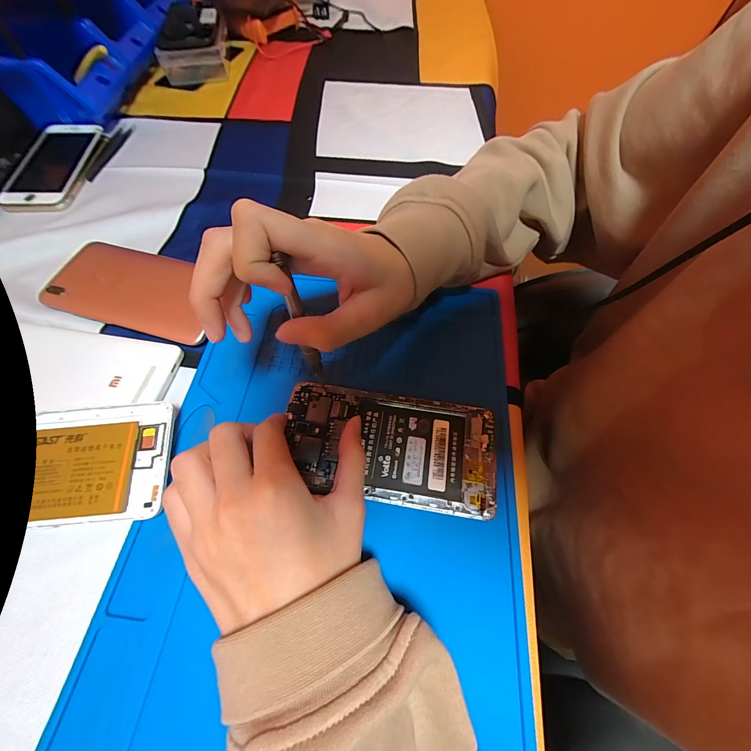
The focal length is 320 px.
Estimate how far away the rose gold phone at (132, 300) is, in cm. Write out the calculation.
Opposite edges: (39, 293), (205, 337)
Actual size across the view ≈ 14.4 cm
Apparent size = √((205 − 39)² + (337 − 293)²) = 172 px
Distance = focal length × actual size / apparent size = 320 × 14.4 / 172 = 26.8 cm
